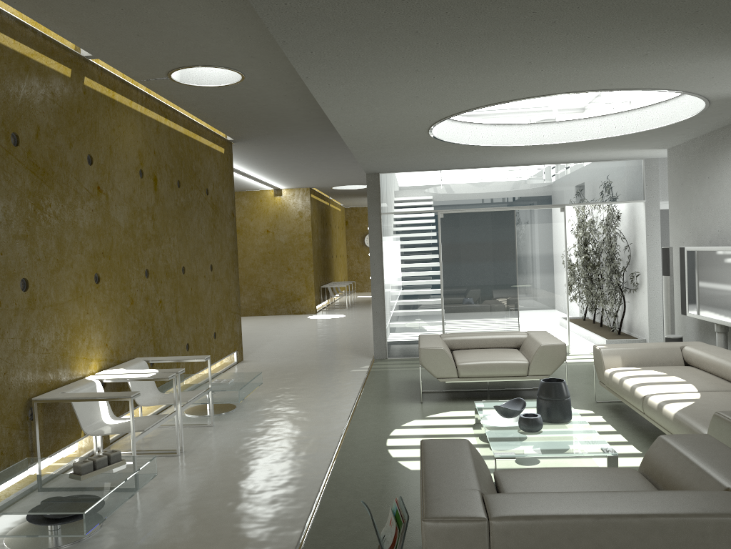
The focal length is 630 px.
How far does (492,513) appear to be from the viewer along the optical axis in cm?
238

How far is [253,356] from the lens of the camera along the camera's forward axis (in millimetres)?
10019

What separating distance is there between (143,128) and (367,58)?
3544 mm

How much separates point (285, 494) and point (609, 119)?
5164 mm

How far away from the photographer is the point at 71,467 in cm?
400

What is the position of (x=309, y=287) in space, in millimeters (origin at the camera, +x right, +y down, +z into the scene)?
(-1464, 345, 16541)

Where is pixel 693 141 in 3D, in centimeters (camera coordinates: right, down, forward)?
(376, -153, 726)

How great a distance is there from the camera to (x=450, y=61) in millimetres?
3839

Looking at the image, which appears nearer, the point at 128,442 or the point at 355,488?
the point at 355,488

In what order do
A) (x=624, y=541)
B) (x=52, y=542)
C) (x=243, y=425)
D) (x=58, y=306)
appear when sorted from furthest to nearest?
(x=243, y=425) → (x=58, y=306) → (x=52, y=542) → (x=624, y=541)

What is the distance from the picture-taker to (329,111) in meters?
5.06

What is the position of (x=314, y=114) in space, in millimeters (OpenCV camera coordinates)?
(-635, -1985, 7877)

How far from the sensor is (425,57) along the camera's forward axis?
373 cm

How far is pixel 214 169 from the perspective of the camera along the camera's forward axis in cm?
866

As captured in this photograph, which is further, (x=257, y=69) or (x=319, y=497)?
(x=257, y=69)

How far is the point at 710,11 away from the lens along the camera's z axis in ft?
10.4

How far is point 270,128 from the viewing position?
8.60 m

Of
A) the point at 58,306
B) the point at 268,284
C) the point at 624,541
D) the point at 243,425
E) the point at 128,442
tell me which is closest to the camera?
the point at 624,541

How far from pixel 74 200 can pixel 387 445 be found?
3194mm

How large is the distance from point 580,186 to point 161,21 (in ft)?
20.7

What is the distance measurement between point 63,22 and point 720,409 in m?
5.26

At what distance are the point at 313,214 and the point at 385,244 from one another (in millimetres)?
7998

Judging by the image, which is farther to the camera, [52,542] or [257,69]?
[257,69]
